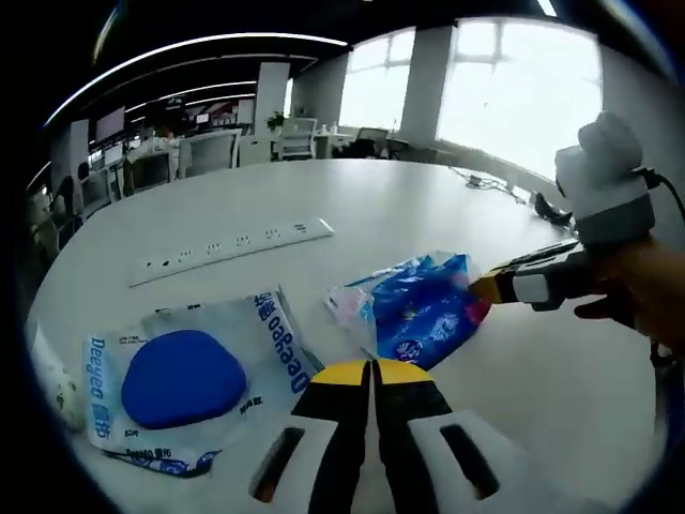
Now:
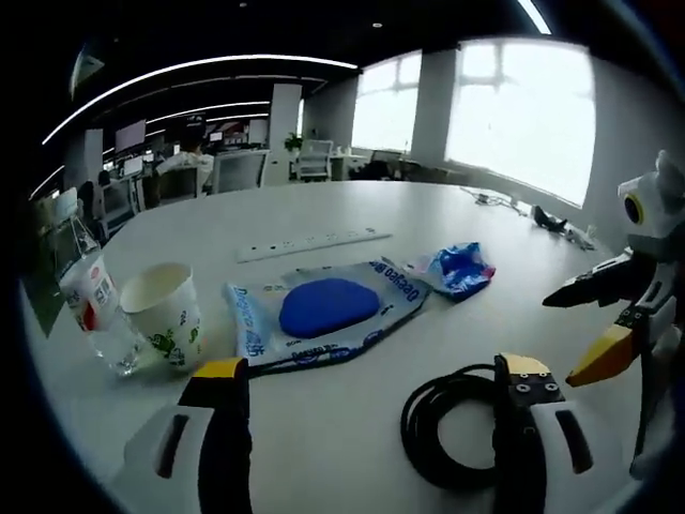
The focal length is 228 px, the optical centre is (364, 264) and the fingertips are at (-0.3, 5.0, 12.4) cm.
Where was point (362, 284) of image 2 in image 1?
[227, 346]
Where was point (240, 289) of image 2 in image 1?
[98, 340]
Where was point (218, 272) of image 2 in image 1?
[104, 304]
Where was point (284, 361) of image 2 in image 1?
[122, 454]
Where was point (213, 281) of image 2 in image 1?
[93, 319]
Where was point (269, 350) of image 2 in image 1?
[111, 435]
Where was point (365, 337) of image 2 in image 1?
[200, 457]
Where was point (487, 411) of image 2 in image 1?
out of view
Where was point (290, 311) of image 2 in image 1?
[132, 383]
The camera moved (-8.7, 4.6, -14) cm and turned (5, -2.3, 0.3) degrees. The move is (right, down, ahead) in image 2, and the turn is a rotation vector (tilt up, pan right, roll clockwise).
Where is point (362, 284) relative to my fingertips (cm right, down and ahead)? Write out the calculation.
In image 1: (227, 346)
Lens distortion: too large to triangulate
Depth by eye ≈ 27.4 cm
Right of the camera = (x − centre x) × depth ÷ focal length = (362 − 364) × 27.4 ÷ 228 = -0.2 cm
Down from the camera = (y − centre y) × depth ÷ focal length = (284 − 264) × 27.4 ÷ 228 = 2.4 cm
Offset = (right, down, depth) − fingertips = (-0.2, 2.4, 27.4) − (-0.3, 5.0, 12.4) = (0.1, -2.6, 15.0) cm
If I closed now, would that point be between the fingertips? no
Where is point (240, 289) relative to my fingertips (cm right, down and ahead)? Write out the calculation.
In image 1: (98, 340)
Lens distortion: too large to triangulate
Depth by eye ≈ 21.9 cm
Right of the camera ≈ -13.5 cm
Down from the camera ≈ 2.7 cm
Offset = (right, down, depth) − fingertips = (-13.5, 2.7, 21.9) − (-0.3, 5.0, 12.4) = (-13.2, -2.3, 9.5) cm
If I closed now, would that point be between the fingertips? no
